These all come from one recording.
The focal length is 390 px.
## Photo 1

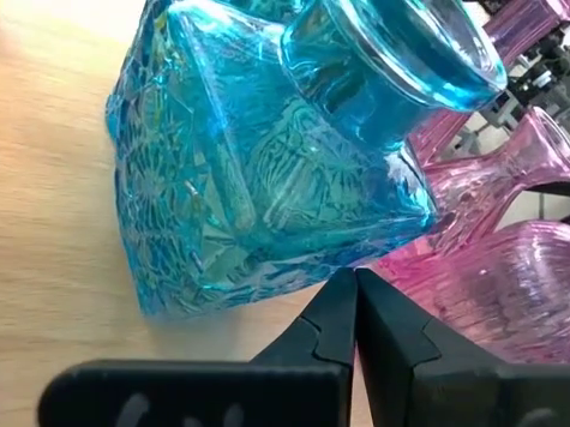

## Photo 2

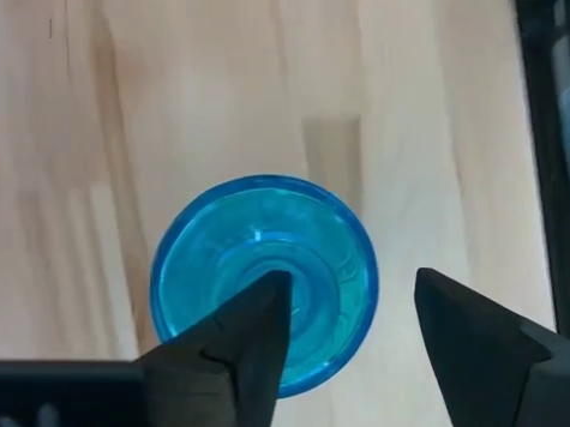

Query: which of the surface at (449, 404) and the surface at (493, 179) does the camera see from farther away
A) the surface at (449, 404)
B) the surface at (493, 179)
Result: B)
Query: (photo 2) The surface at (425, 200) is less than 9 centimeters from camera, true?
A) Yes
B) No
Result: B)
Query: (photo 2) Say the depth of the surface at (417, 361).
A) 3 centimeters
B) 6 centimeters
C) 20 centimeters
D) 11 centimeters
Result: C)
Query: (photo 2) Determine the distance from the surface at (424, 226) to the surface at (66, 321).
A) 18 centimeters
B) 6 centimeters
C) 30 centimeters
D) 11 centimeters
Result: A)
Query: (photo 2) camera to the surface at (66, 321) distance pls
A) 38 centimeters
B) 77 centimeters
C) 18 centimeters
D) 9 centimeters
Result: C)
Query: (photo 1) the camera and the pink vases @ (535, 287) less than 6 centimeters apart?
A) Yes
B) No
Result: B)
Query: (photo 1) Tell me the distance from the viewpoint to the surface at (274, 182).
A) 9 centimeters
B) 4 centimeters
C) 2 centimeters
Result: A)
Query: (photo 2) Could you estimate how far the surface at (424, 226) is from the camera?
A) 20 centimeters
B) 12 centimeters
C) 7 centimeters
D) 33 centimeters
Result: A)
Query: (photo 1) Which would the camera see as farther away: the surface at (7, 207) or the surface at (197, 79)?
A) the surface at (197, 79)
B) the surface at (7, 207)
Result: B)
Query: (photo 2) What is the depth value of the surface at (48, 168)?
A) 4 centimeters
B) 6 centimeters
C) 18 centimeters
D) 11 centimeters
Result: C)
